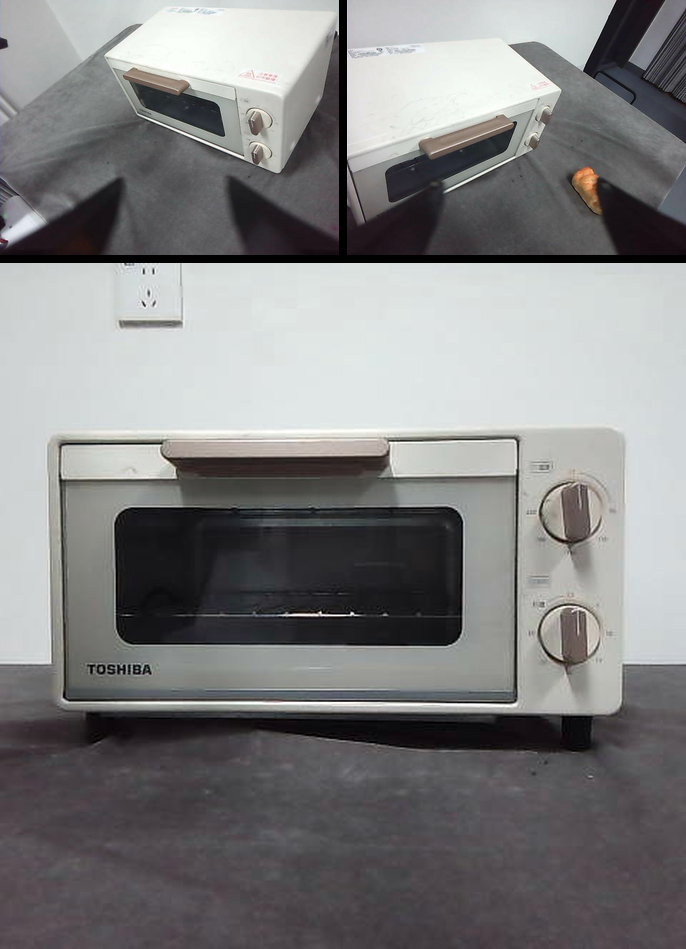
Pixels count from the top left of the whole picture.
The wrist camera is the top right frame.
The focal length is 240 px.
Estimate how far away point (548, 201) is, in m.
0.515
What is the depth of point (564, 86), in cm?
91.1
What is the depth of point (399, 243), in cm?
8.3
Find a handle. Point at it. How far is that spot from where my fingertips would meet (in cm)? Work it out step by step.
Where the fingertips would meet: at (522, 185), depth ≈ 12.3 cm
Handle: at (467, 137), depth ≈ 32.0 cm
Forward = object depth - fingertip depth = 32.0 - 12.3 = 19.7 cm
Right of the fingertips ≈ -7.1 cm
Down from the fingertips ≈ -1.7 cm
Distance = sqrt(forward^2 + right^2 + down^2) = sqrt(19.7^2 + (-7.1)^2 + (-1.7)^2) = 21.0 cm
